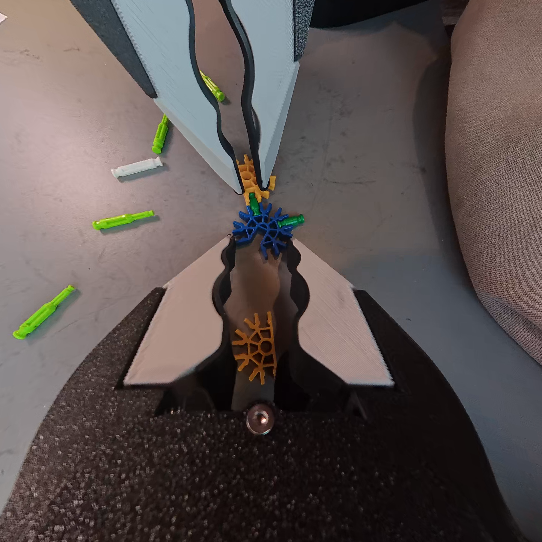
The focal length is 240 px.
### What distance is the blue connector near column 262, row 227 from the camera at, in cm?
It's 15 cm away.

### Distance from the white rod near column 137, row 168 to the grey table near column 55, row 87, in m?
0.11 m

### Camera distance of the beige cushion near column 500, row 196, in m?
Its depth is about 0.13 m.

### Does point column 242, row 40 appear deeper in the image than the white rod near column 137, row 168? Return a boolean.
false

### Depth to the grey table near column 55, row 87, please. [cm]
18 cm.

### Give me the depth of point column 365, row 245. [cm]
That's 16 cm.

